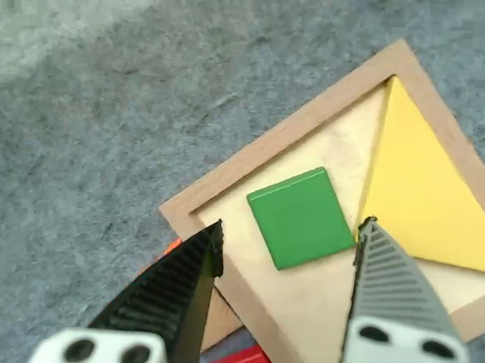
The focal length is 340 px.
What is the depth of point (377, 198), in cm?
13.8
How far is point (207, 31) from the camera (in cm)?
14.2
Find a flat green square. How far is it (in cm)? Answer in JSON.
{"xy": [301, 218], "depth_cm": 14.2}
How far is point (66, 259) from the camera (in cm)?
16.7
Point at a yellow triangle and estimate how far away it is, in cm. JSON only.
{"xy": [420, 197], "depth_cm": 13.6}
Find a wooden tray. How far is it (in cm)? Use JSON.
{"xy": [303, 122], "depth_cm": 13.5}
